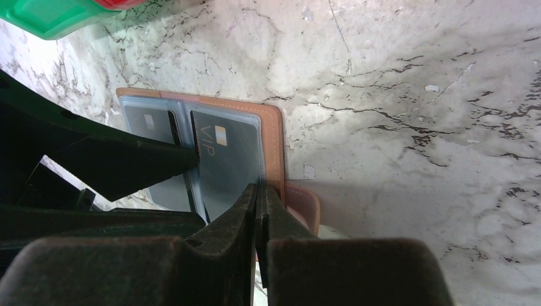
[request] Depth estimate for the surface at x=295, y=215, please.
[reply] 147 millimetres
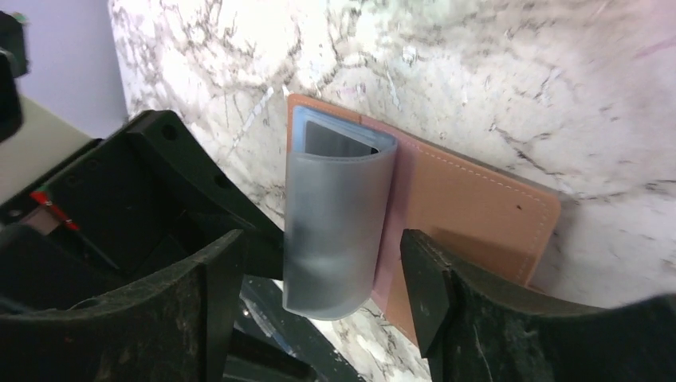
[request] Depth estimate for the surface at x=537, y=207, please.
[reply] 123 millimetres
